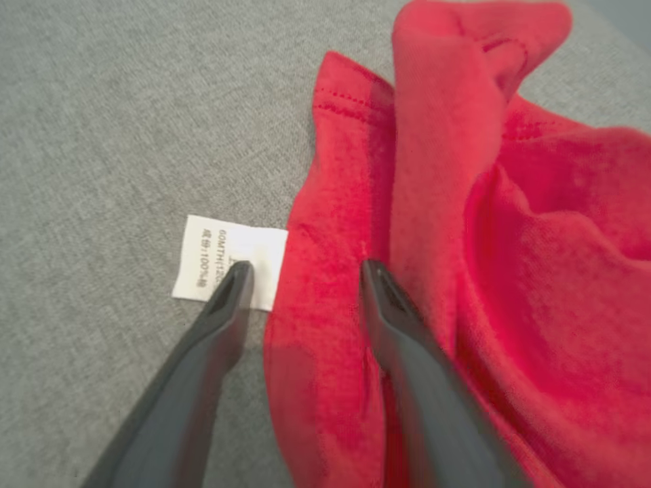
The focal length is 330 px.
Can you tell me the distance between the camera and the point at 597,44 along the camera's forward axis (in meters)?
0.178

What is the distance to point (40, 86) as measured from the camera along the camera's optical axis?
10.8 centimetres

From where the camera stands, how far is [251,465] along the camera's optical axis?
0.084 m

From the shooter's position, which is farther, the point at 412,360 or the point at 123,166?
the point at 123,166

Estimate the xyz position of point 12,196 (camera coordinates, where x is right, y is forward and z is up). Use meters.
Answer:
(-0.099, 0.095, 0.015)

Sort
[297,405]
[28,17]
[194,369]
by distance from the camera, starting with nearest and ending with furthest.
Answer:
[194,369] → [297,405] → [28,17]

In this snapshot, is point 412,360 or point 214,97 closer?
point 412,360

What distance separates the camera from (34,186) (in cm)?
9.6

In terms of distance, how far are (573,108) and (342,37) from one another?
0.107 metres

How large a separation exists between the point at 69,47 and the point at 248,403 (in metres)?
0.143

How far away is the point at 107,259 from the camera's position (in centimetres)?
9.3

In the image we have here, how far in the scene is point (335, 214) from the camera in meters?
0.111

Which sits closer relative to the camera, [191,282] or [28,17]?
[191,282]

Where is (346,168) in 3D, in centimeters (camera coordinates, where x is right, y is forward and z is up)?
(0.7, 11.7, 2.6)

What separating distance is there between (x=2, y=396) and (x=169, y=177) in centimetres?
7.7

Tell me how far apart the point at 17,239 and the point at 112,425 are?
6.2 cm

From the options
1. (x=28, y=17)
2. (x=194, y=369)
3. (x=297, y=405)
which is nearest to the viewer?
(x=194, y=369)

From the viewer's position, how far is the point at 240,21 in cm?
13.3

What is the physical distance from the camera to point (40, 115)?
0.104 meters

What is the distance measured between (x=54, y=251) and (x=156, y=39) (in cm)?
8.9

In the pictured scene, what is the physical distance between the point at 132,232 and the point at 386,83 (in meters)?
0.104

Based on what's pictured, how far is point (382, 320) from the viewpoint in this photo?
85 millimetres

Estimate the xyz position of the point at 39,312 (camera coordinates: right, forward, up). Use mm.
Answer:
(-81, 86, -20)
